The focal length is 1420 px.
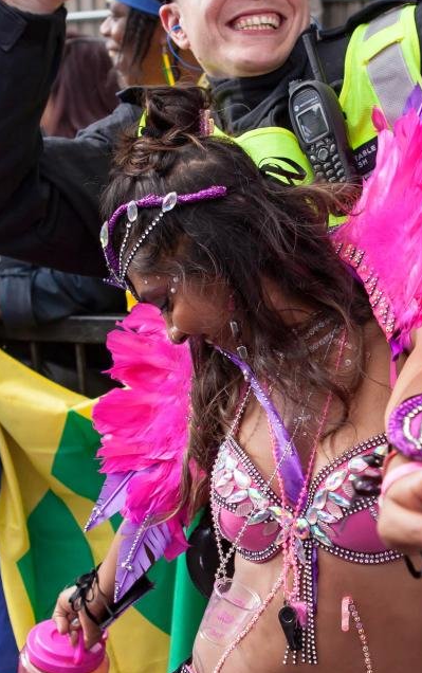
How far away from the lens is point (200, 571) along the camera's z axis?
2248mm

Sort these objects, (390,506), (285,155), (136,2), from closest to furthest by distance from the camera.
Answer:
(390,506)
(285,155)
(136,2)

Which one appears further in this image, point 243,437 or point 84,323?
point 84,323

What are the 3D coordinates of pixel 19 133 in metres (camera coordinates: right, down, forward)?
(-0.32, -0.34, 2.52)

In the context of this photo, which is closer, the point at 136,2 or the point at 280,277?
the point at 280,277

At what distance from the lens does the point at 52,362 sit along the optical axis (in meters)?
4.01

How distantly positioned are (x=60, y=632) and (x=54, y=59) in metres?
0.97

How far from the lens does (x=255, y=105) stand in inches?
91.2

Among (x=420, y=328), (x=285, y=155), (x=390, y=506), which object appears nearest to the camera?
(x=390, y=506)

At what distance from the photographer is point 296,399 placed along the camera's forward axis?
1.91 meters

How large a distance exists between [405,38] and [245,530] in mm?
816

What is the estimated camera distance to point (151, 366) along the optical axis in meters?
2.28

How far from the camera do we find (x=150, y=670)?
368 centimetres

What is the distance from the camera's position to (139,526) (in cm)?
229

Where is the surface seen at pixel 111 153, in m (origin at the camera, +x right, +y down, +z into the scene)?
(-0.18, -0.33, 2.72)

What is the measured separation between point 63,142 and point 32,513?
56.5 inches

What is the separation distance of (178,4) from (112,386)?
1.65 meters

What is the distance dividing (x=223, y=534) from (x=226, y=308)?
1.09ft

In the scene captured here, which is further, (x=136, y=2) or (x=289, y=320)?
(x=136, y=2)

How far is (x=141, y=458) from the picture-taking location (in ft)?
7.37

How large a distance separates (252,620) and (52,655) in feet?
1.72

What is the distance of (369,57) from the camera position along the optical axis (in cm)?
224

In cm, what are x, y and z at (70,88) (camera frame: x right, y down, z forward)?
(-44, -77, 465)
